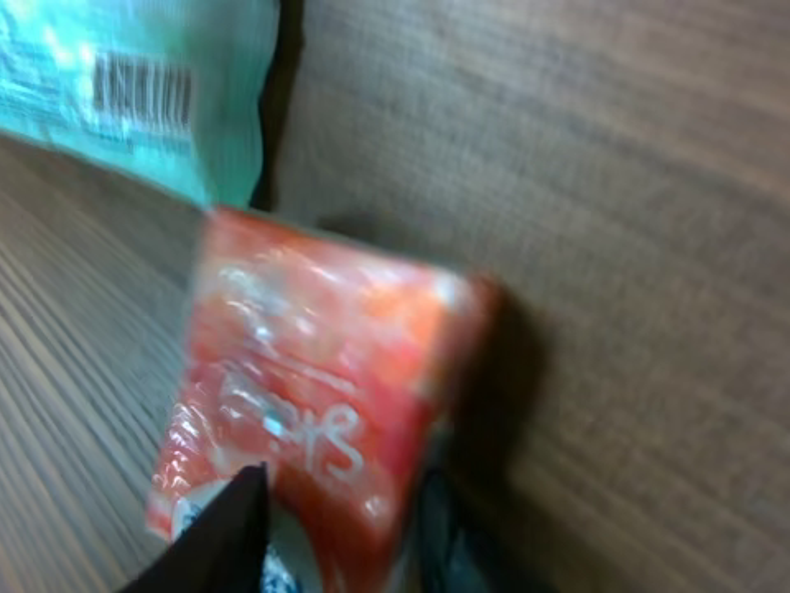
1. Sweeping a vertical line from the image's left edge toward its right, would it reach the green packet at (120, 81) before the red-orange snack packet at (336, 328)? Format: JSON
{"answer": "yes"}
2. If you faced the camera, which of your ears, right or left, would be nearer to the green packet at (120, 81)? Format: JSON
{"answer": "right"}
